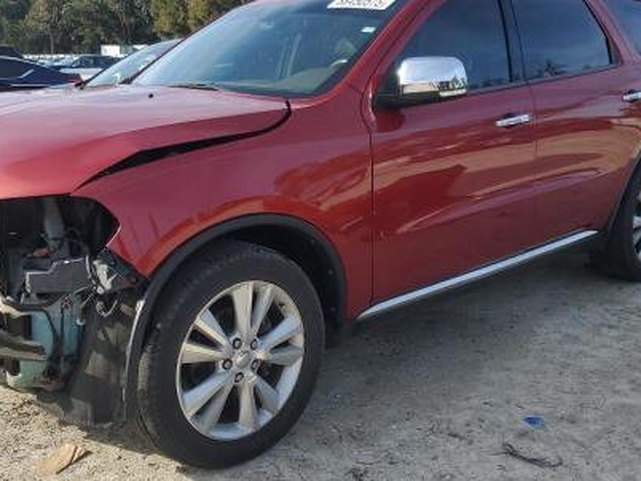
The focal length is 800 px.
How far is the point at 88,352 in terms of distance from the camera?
8.99 ft

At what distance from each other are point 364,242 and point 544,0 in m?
2.04

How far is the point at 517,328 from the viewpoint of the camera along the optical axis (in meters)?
4.60

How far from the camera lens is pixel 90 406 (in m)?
2.78

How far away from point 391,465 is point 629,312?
2357 millimetres

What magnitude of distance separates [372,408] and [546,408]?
0.77m

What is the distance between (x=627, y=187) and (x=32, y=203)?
3677 mm

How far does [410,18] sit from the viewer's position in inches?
143

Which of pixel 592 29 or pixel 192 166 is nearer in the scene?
pixel 192 166

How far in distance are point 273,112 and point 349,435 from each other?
1.38m

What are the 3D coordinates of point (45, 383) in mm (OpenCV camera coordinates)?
(-970, 503, 2780)

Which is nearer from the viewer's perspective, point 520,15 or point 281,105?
point 281,105

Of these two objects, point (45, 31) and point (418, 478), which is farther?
point (45, 31)

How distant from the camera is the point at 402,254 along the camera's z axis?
354cm

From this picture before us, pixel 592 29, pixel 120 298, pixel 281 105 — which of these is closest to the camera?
pixel 120 298

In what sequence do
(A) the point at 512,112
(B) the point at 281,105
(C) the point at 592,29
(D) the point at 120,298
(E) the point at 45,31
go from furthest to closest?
(E) the point at 45,31
(C) the point at 592,29
(A) the point at 512,112
(B) the point at 281,105
(D) the point at 120,298

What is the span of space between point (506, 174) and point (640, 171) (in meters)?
1.56

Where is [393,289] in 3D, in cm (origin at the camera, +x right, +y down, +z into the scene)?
(32, 21, 357)

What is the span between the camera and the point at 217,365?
297 cm

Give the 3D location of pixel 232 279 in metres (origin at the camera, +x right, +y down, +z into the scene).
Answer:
(-0.32, 0.14, 2.88)

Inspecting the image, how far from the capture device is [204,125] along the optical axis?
113 inches

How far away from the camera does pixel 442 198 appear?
3.65 m

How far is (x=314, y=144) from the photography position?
124 inches
